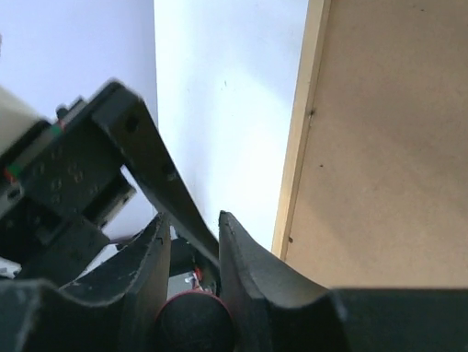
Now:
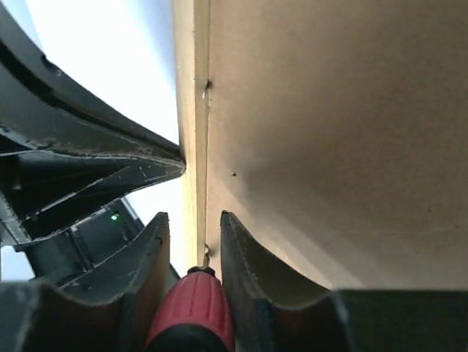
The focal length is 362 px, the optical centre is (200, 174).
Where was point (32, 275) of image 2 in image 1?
hidden
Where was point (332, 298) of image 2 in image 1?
on the gripper
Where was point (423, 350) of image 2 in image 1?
on the gripper
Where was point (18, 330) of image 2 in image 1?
on the gripper
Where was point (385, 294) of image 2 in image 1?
on the gripper
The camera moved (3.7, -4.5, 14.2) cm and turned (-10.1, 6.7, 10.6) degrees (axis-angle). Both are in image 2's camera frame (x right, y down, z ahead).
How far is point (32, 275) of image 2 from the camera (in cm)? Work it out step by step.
Same point in image 1: hidden, so can't triangulate
Estimated depth ≈ 40.9 cm
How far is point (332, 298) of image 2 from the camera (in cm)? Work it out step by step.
Same point in image 1: it moves with the camera, so can't triangulate
Estimated depth ≈ 3.4 cm
